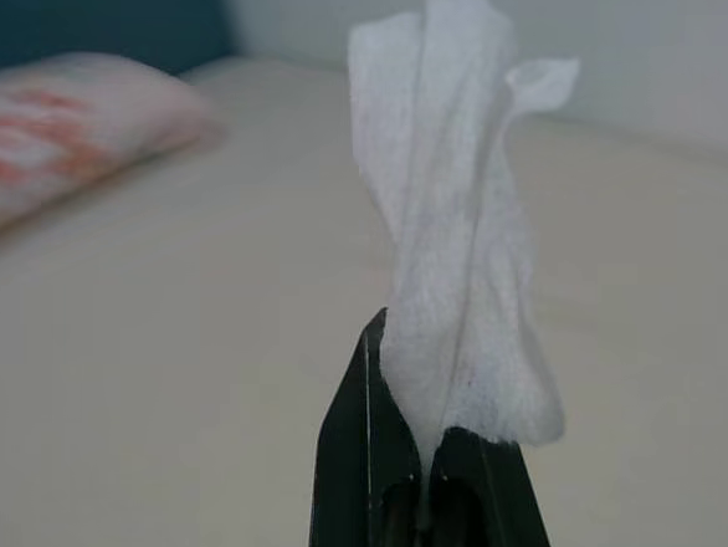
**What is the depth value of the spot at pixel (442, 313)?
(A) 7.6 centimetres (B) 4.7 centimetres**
A

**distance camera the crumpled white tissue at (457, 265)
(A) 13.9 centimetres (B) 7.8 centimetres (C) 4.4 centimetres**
B

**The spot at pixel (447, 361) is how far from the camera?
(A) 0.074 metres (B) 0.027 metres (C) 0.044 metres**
A

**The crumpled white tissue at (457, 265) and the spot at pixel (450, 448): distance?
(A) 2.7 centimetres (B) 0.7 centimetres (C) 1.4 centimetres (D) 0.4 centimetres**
A

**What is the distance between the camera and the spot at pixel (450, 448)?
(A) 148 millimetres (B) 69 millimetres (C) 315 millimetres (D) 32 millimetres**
B

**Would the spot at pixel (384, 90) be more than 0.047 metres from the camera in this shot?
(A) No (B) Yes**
B

